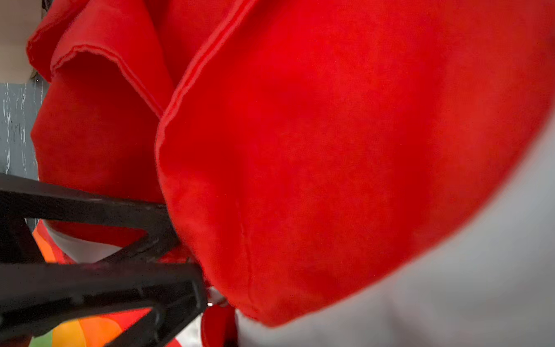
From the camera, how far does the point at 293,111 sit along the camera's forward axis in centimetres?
6.7

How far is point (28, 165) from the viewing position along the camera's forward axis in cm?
25.8

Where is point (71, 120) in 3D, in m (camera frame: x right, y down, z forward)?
(-0.081, -0.020, 0.097)

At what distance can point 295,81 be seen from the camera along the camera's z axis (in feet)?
0.215

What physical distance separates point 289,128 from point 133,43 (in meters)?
0.059

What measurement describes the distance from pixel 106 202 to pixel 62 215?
13 millimetres

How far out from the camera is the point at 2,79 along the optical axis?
0.230 m

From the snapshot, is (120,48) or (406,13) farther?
(120,48)

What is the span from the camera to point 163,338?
0.073 meters

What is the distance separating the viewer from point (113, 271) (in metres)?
0.059

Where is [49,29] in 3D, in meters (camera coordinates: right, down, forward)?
(-0.101, -0.060, 0.110)

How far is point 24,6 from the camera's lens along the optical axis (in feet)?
0.687

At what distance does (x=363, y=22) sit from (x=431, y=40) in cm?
1.3

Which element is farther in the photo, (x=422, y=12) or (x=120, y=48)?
(x=120, y=48)

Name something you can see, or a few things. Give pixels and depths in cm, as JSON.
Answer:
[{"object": "red collar", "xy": [216, 329], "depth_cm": 8.5}]

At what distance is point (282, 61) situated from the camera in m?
0.065
